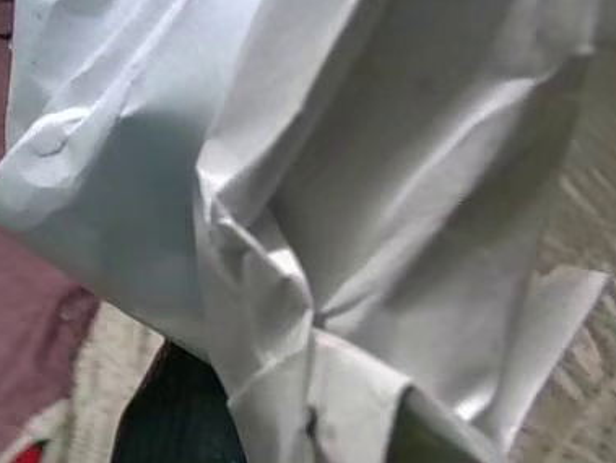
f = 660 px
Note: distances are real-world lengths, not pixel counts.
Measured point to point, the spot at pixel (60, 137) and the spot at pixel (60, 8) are 3.0 cm apart.
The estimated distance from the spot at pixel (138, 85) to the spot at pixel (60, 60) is 2.8 cm.
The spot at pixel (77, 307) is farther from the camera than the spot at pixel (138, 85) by 50.4 cm.
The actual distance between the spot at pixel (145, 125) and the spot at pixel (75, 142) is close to 1.0 cm.
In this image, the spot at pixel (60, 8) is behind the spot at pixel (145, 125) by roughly 2.5 cm.
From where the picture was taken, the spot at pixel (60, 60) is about 9.0 cm away.
